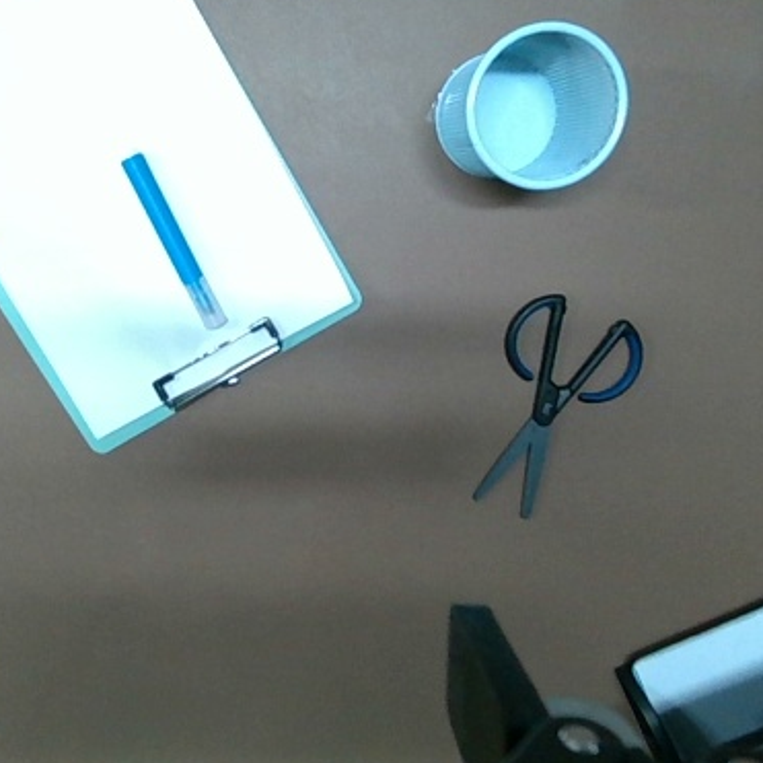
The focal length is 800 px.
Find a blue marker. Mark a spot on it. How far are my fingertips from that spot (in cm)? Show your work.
Where the fingertips would meet: at (222, 624), depth ≈ 16.4 cm
Blue marker: at (138, 171), depth ≈ 52.6 cm
Forward = object depth − fingertip depth = 52.6 − 16.4 = 36.2 cm
Right of the fingertips ≈ -7.9 cm
Down from the fingertips ≈ -16.8 cm
Total distance = √(forward² + right² + down²) = √(36.2² + (-7.9)² + (-16.8)²) = 40.7 cm
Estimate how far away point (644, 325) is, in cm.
55.7
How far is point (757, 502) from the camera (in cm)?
58.0
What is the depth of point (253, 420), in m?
0.571
